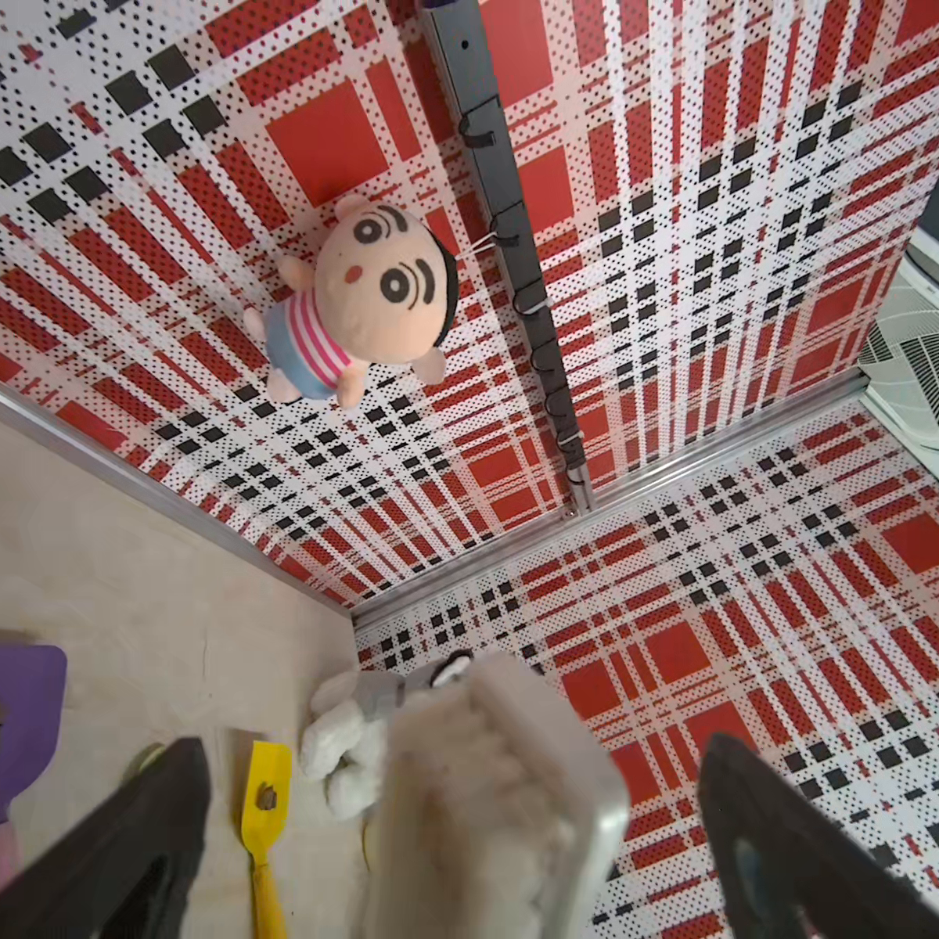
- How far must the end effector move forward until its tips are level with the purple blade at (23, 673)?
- 0.193m
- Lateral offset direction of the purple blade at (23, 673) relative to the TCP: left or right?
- left
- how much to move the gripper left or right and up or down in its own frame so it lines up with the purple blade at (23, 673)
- left 0.286m, down 0.188m
